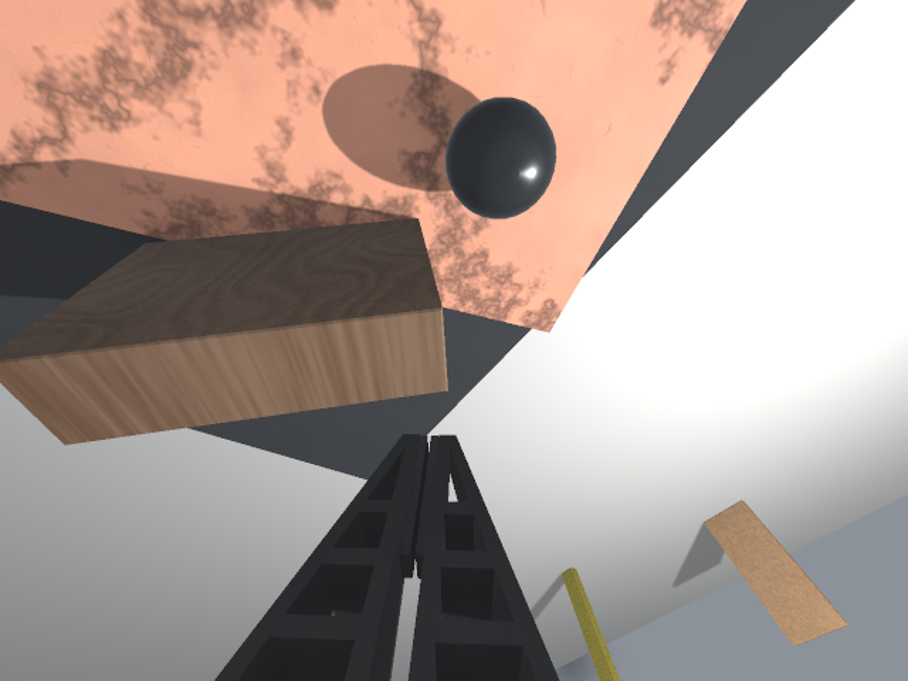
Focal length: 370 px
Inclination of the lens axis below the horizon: 53 deg
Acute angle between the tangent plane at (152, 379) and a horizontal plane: 0 deg
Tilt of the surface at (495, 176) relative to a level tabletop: 19 deg
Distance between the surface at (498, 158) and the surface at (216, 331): 136 millimetres
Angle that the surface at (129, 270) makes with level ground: 90 deg
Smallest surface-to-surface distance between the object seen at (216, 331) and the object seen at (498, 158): 27 millimetres
